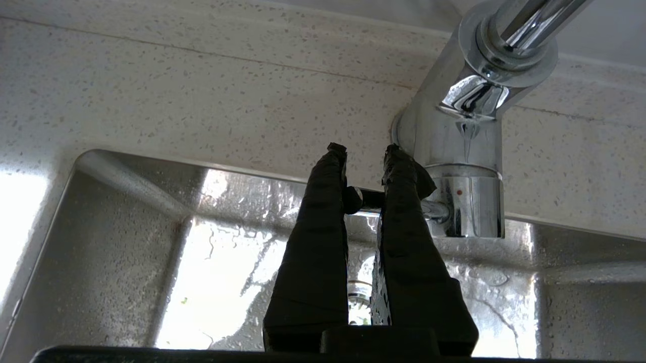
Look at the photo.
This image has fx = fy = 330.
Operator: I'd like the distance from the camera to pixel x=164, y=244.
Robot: 38.2 cm.
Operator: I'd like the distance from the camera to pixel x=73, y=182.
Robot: 23.5 cm.
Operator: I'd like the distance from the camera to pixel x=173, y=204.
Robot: 35.9 cm.
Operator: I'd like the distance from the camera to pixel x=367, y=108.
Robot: 23.9 cm.
